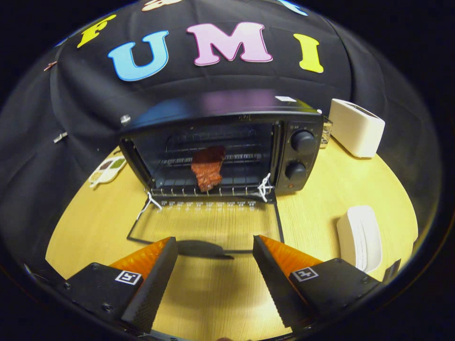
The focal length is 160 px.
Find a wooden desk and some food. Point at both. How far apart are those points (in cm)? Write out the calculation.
Wooden desk: pixel (331, 189), depth: about 27.6 cm
Food: pixel (208, 168), depth: about 27.0 cm
Difference across the image: about 28.3 cm
Depth difference = 27.6 - 27.0 = 0.6 cm
Total distance = sqrt(difference across the image^2 + depth difference^2) = sqrt(28.3^2 + 0.6^2) = 28.3 cm
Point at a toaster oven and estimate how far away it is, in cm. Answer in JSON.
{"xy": [222, 147], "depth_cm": 32.9}
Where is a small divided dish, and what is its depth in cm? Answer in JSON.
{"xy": [107, 170], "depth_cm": 47.2}
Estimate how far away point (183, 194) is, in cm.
27.5
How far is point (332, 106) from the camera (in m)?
0.382
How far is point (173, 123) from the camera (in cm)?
20.3
